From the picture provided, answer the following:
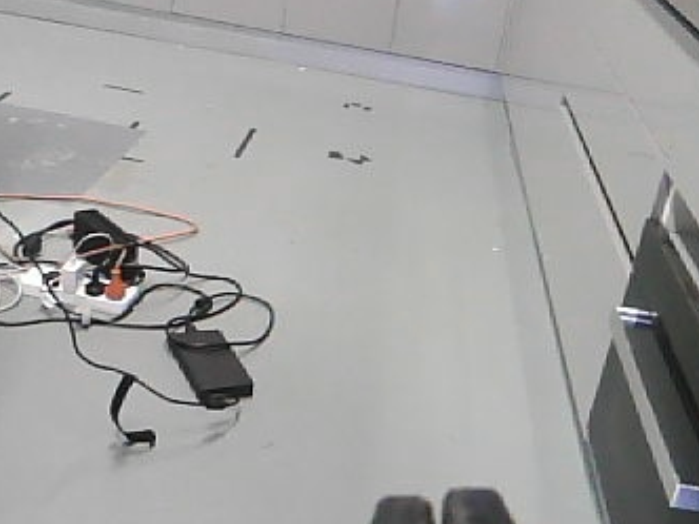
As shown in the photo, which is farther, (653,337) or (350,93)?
(350,93)

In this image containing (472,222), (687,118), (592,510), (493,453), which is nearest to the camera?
(687,118)

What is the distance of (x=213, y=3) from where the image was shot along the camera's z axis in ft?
12.71

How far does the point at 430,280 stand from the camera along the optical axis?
2.39m

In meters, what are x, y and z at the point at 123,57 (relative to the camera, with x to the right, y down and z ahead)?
(-0.762, -0.691, 3.644)

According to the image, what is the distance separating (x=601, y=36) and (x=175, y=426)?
3.734 feet

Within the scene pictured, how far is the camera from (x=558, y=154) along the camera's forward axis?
2445 millimetres

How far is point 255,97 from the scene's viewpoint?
3.47m

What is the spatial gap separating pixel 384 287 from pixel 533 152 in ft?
2.53

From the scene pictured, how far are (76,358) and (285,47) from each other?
2.26 meters

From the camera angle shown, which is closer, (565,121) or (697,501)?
(697,501)

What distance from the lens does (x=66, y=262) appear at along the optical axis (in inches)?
85.03

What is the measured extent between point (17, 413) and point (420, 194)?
1433 millimetres

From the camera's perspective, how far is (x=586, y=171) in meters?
2.06

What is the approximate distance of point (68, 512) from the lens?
60.01 inches

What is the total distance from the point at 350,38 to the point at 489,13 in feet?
1.71

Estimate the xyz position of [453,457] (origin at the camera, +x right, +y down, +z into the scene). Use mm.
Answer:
(177, 335, 1761)

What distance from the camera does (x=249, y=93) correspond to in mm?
3506

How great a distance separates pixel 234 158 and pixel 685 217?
5.871ft

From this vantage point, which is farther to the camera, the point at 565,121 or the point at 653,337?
the point at 565,121

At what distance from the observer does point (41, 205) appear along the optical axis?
2.48m

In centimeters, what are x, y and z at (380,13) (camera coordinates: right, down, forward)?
(11.3, -90.8, 384.5)

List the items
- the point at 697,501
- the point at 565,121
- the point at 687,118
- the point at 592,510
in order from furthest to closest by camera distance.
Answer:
the point at 565,121
the point at 592,510
the point at 687,118
the point at 697,501
